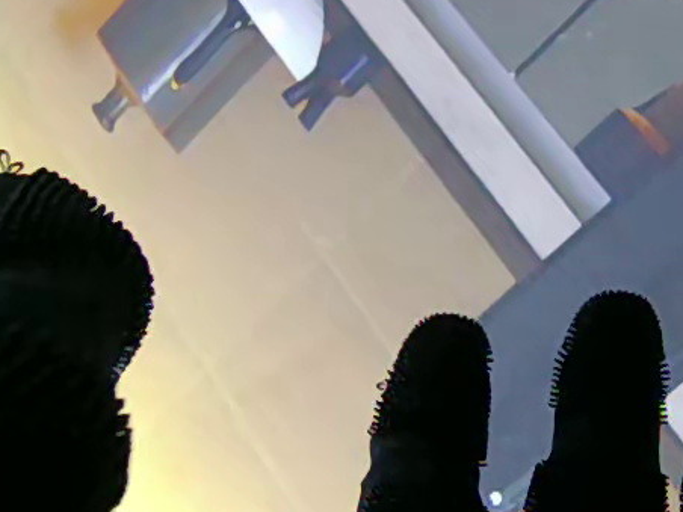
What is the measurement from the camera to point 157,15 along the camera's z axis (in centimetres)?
52.3

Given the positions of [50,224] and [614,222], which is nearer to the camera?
[50,224]

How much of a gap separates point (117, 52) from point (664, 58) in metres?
0.33

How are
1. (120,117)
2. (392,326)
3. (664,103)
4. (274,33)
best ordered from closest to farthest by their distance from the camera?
1. (664,103)
2. (392,326)
3. (274,33)
4. (120,117)

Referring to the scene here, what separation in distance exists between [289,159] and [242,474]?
0.572 feet

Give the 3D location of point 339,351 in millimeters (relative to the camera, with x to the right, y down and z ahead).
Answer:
(1, 50, 452)

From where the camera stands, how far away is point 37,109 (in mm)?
578

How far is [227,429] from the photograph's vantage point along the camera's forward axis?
0.49 meters

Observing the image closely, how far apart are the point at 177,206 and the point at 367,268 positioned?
13.0 centimetres

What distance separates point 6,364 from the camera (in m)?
0.07

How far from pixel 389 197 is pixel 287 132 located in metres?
0.07

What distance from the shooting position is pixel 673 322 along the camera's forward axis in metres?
0.35

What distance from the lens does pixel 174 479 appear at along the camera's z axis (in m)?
0.51

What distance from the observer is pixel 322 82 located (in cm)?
46.0

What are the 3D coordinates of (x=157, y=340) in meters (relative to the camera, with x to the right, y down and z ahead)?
(-0.099, 0.048, 0.520)

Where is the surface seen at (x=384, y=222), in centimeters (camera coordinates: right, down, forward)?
(2.4, -1.7, 43.8)

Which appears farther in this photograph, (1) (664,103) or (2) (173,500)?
(2) (173,500)

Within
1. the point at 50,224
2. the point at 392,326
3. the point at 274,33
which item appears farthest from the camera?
the point at 274,33

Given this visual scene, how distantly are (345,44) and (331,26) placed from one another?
0.045ft

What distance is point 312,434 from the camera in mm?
462

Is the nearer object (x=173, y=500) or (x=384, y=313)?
(x=384, y=313)

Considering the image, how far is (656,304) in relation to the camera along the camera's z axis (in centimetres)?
35.7

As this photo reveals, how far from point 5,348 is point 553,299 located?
33.8cm
